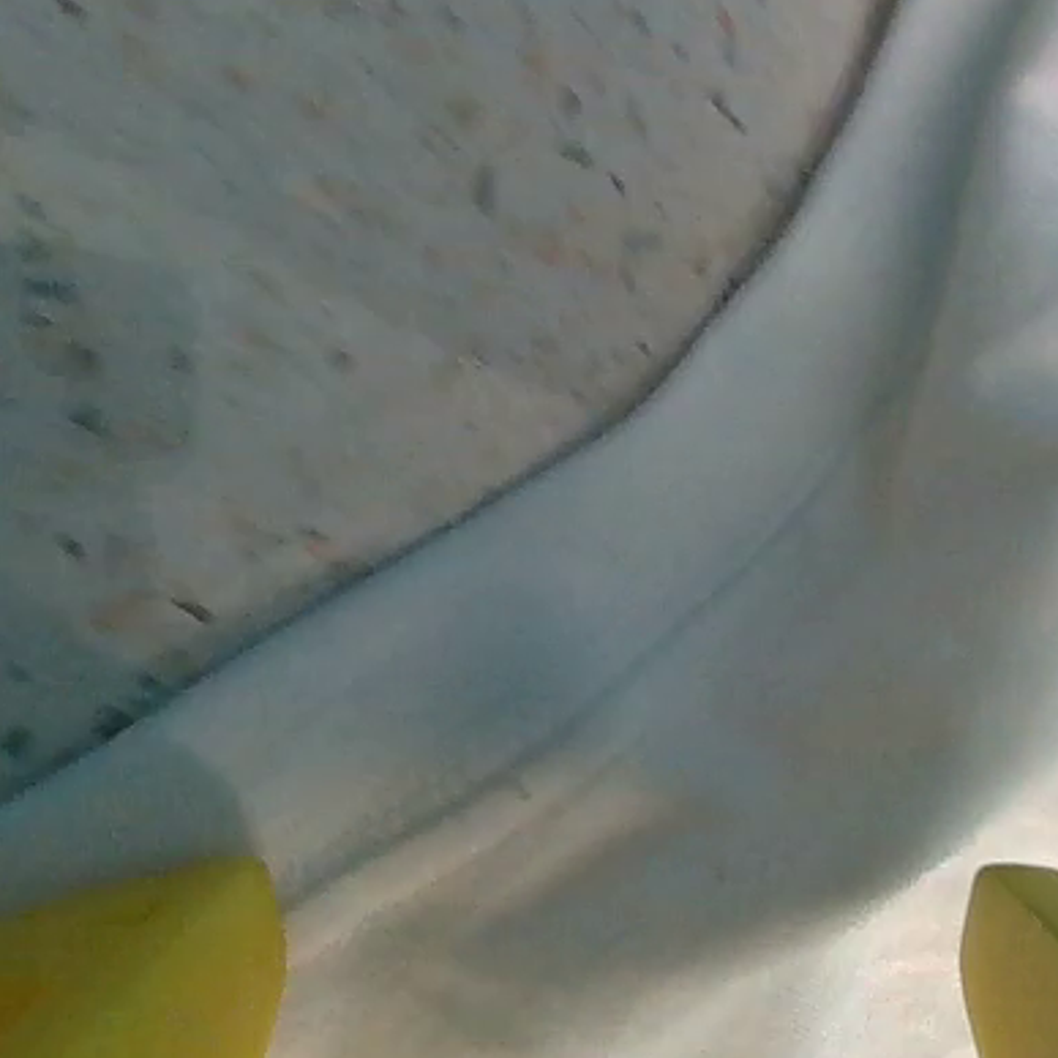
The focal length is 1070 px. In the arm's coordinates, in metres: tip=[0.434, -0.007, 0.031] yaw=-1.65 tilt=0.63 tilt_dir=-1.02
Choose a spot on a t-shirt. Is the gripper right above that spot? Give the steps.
T-shirt: pixel (1040, 421)
Spot straight below the gripper: (525, 842)
Offset right in the image ≈ 0.069 m
Offset up in the image ≈ 0.043 m
Image right, in the arm's axes = (cos(yaw), sin(yaw)) = (cos(-1.65), sin(-1.65)) = (-0.079, -0.997)
Image up, in the arm's axes = (-sin(yaw), cos(yaw)) = (0.997, -0.079)
Move = offset right × image right + offset up × image up = 0.069 × (-0.079, -0.997) + 0.043 × (0.997, -0.079) = (0.037, -0.072) m
Goal = tip + move = (0.434, -0.007) + (0.037, -0.072) = (0.471, -0.079) m
Distance to move = √(0.037² + (-0.072)²) = 0.081 m
Lined up (within 0.02 m)? 0.081 ≥ 0.02, so no
